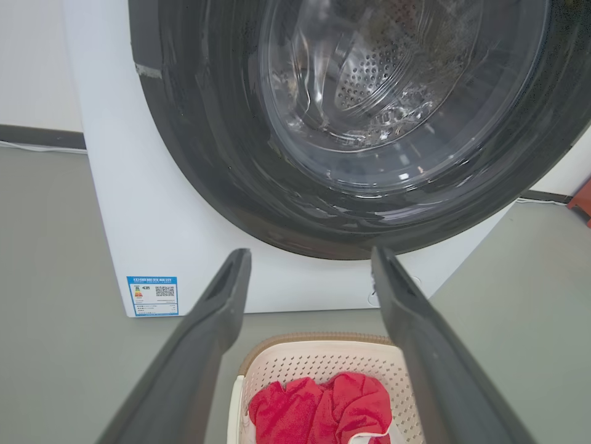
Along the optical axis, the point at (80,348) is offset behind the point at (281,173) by 16cm.
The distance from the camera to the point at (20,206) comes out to 69cm.
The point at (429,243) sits 44cm from the camera.
